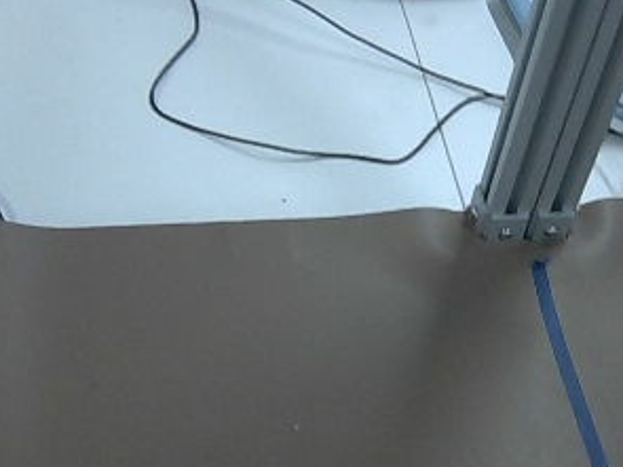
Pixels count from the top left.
Please tell me the depth of the surface at <543, 206> as seen from the camera. Answer: The camera is 0.63 metres from the surface at <543, 206>.
Which is closer: the surface at <393, 134>, the surface at <531, 402>? Answer: The surface at <531, 402>, by the look of it.
Camera-to-surface at <134, 273> range? Answer: 0.62 metres.
For this photo, is the surface at <499, 263> or the surface at <433, 26> closer to the camera? Answer: The surface at <499, 263> is closest.
